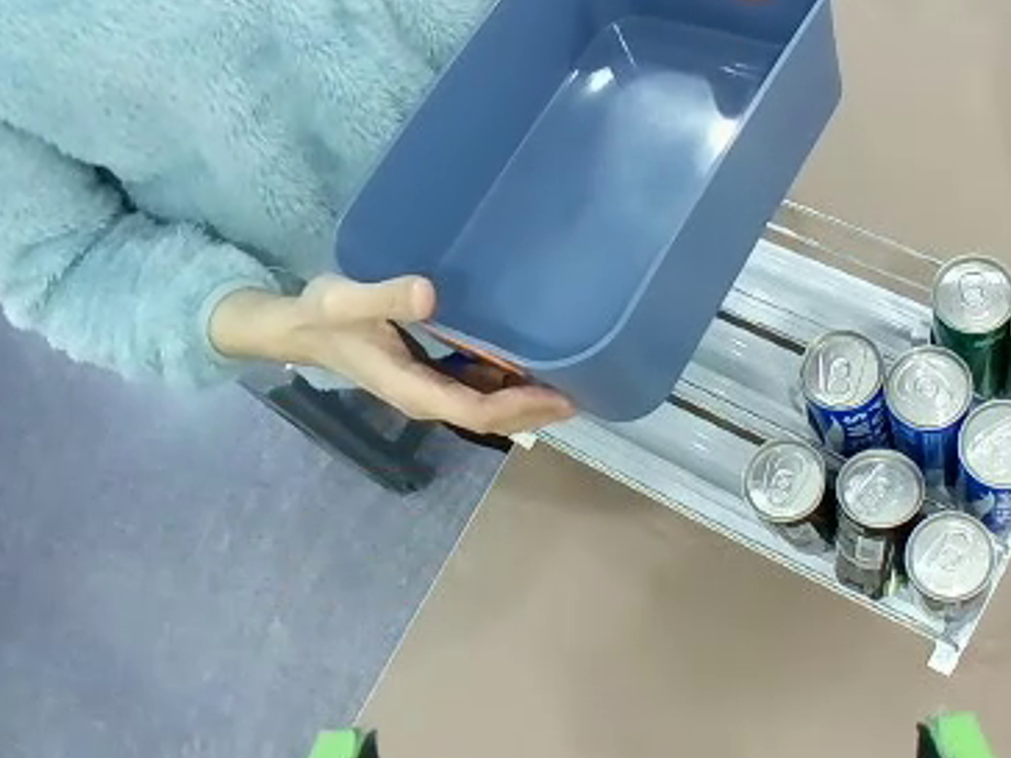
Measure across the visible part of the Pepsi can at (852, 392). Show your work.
Real size ≈ 4.6 cm
Edge pixels: (805, 397), (882, 390)
Size in the image = √((882 - 805)² + (397 - 390)²) = 77 px
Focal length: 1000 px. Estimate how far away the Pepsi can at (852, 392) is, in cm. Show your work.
Distance from the camera = focal length × real size / size in the image = 1000 × 4.6 / 77 = 59.7 cm
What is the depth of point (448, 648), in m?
0.755
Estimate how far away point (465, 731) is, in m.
0.731
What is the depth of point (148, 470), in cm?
205.4
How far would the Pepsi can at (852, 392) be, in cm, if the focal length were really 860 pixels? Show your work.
Distance from the camera = focal length × real size / size in the image = 860 × 4.6 / 77 = 51.4 cm
